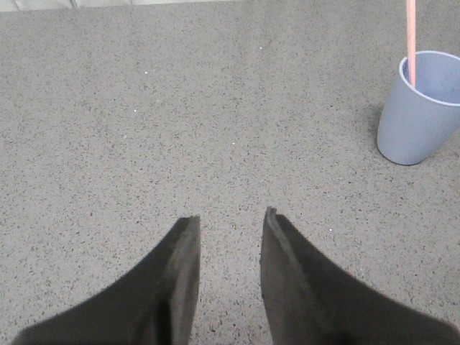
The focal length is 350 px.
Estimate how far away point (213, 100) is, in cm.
46.1
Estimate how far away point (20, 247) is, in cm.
33.5
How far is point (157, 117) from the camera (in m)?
0.441
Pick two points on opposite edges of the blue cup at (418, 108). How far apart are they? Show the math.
Real size ≈ 11.6 cm
Opposite edges: (418, 52), (418, 162)
Size in the image = 162 − 52 = 110 px
